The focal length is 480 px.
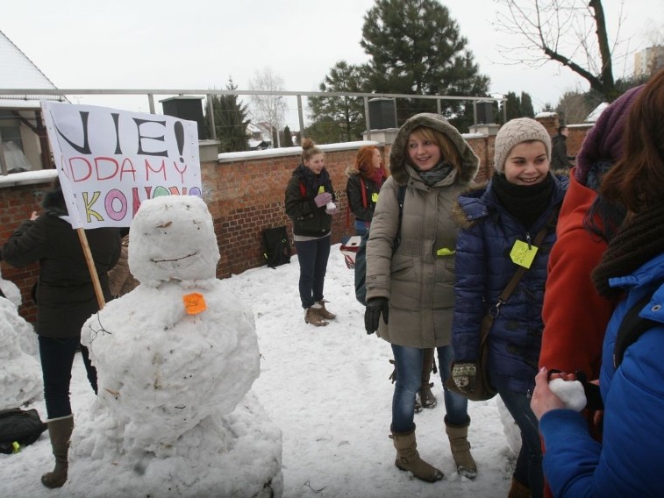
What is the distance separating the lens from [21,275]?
520 cm

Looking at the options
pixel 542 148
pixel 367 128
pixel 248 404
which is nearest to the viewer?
pixel 542 148

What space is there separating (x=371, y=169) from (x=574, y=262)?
4153mm

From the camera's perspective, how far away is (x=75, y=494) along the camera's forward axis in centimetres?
214

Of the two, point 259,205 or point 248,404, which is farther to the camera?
point 259,205

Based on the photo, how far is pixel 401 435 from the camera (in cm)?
279

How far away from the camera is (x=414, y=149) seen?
2.69 metres

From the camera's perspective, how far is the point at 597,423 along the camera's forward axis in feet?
4.29

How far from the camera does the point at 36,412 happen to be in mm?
3502

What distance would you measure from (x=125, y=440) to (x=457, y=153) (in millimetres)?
2203

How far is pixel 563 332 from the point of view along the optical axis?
1.44 metres

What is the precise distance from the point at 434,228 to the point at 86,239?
1.98 m

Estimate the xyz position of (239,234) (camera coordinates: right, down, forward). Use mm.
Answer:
(-1482, -234, 7754)

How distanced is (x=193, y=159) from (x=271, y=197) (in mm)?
4709

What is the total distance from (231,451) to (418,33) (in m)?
21.5

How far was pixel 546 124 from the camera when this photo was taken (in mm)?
13274

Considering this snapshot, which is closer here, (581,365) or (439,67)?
(581,365)

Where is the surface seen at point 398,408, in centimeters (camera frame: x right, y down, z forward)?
(38, 92, 278)

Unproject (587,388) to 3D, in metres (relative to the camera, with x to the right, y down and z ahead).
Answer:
(0.66, 0.36, 1.25)

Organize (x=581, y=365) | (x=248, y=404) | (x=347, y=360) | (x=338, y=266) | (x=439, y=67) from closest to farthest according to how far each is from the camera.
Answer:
(x=581, y=365) < (x=248, y=404) < (x=347, y=360) < (x=338, y=266) < (x=439, y=67)

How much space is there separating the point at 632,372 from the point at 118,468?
6.92 feet

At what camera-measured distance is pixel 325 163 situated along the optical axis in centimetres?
896

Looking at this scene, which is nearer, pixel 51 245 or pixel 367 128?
pixel 51 245
